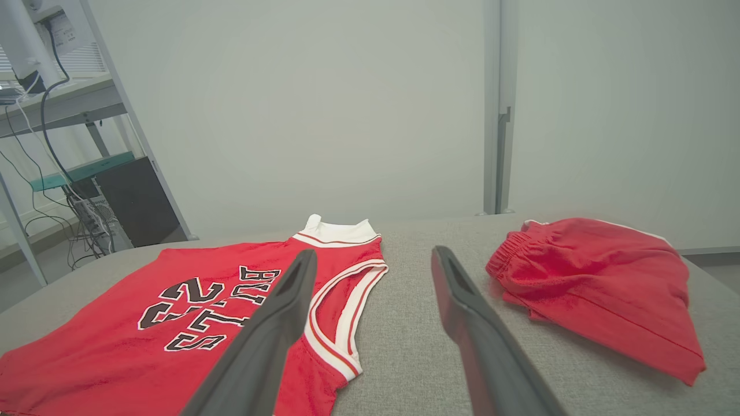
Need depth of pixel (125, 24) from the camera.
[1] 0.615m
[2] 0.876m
1
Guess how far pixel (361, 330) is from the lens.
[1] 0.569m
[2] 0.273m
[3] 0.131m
2
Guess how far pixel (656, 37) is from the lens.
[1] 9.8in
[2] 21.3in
2
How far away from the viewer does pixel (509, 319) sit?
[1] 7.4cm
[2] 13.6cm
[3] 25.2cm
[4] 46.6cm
3
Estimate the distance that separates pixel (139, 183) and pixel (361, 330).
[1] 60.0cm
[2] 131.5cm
2
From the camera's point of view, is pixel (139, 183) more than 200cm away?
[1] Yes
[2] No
2
